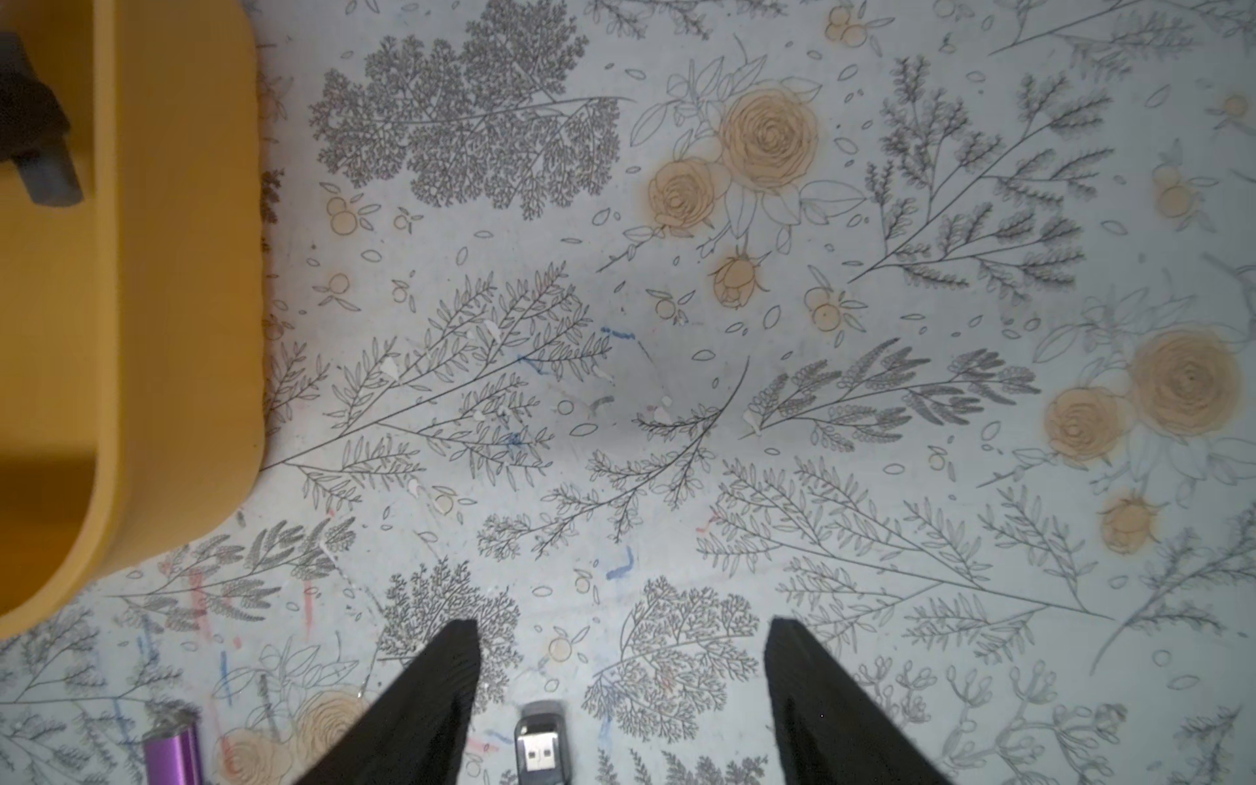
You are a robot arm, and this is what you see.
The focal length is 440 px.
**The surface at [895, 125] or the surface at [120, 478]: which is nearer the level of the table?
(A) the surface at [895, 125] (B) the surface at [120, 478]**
(A)

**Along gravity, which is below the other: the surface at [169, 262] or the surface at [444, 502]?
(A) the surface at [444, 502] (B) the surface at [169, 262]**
(A)

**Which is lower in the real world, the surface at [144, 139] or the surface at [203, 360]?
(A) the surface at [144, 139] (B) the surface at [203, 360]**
(B)

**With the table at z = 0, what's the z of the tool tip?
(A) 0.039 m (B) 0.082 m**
(B)

